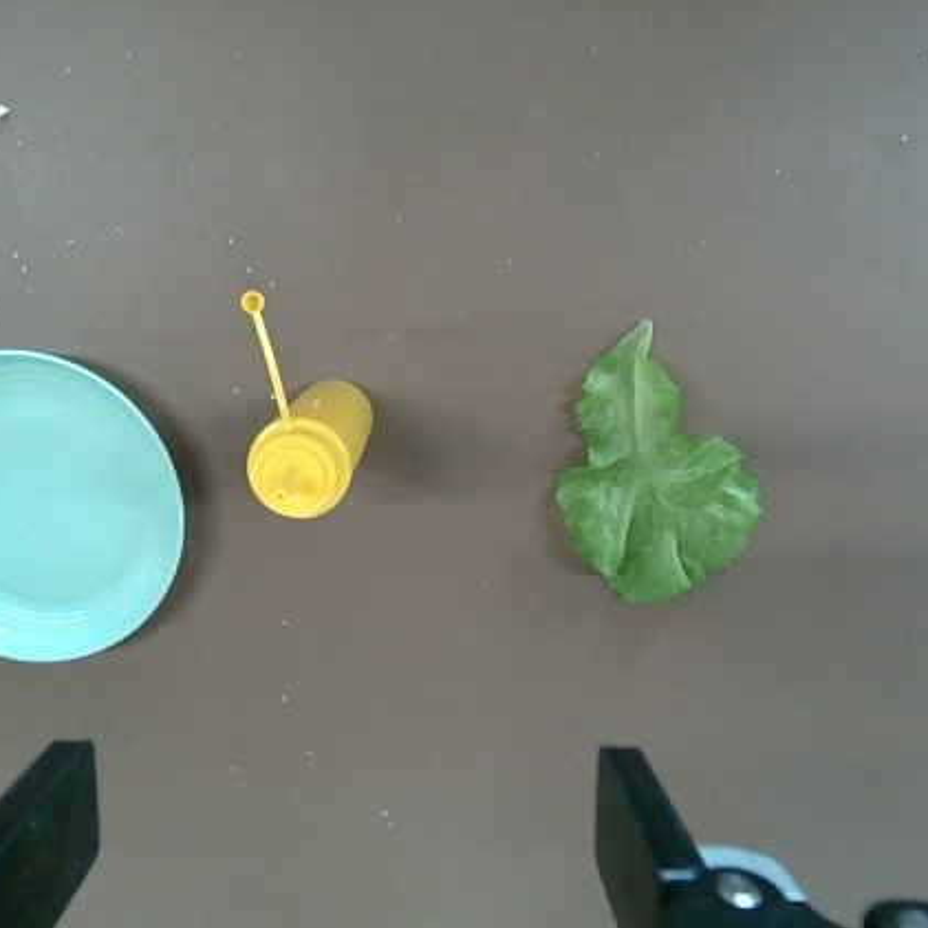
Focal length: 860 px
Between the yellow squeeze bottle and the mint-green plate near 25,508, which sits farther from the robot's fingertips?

mint-green plate

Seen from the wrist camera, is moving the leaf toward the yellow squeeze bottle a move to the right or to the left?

left

